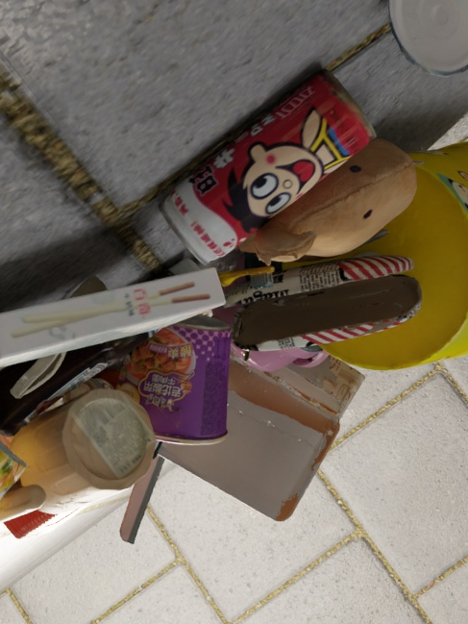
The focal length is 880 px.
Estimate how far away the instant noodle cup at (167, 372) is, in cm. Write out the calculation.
Edges: (195, 316), (195, 444)
Actual span ≈ 11.1 cm
Apparent span = 444 − 316 = 128 px
Distance from the camera = focal length × actual span ÷ apparent span = 880 × 11.1 ÷ 128 = 76.3 cm
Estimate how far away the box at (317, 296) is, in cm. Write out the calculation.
Edges: (232, 323), (419, 287)
Actual span ≈ 15.4 cm
Apparent span = √((419 − 232)² + (323 − 287)²) = 190 px
Distance from the camera = focal length × actual span ÷ apparent span = 880 × 15.4 ÷ 190 = 71.3 cm
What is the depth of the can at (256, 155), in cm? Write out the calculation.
Edges: (179, 238), (353, 99)
Actual span ≈ 13.8 cm
Apparent span = √((353 − 179)² + (238 − 99)²) = 223 px
Distance from the camera = focal length × actual span ÷ apparent span = 880 × 13.8 ÷ 223 = 54.5 cm
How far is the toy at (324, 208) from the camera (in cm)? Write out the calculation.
Edges: (268, 264), (408, 155)
Actual span ≈ 12.8 cm
Apparent span = √((408 − 268)² + (264 − 155)²) = 177 px
Distance from the camera = focal length × actual span ÷ apparent span = 880 × 12.8 ÷ 177 = 63.6 cm
